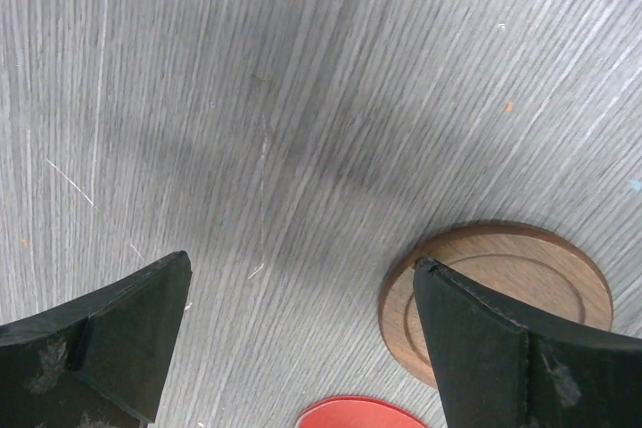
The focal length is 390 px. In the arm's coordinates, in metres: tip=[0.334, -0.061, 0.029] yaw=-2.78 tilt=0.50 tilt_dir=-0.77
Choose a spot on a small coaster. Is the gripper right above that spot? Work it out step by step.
Small coaster: pixel (518, 259)
Where the gripper would land: (310, 243)
Offset right in the image ≈ 0.081 m
Offset up in the image ≈ 0.006 m (as if seen from straight overhead; perspective puts the point's pixel below the landing spot)
Image right, in the arm's axes = (cos(yaw), sin(yaw)) = (cos(-2.78), sin(-2.78)) = (-0.935, -0.354)
Image up, in the arm's axes = (-sin(yaw), cos(yaw)) = (0.354, -0.935)
Move = offset right × image right + offset up × image up = 0.081 × (-0.935, -0.354) + 0.006 × (0.354, -0.935) = (-0.074, -0.034) m
New position = tip + move = (0.334, -0.061) + (-0.074, -0.034) = (0.260, -0.095) m
Distance to move = √((-0.074)² + (-0.034)²) = 0.081 m
Lined up (within 0.02 m)? 0.081 ≥ 0.02, so no
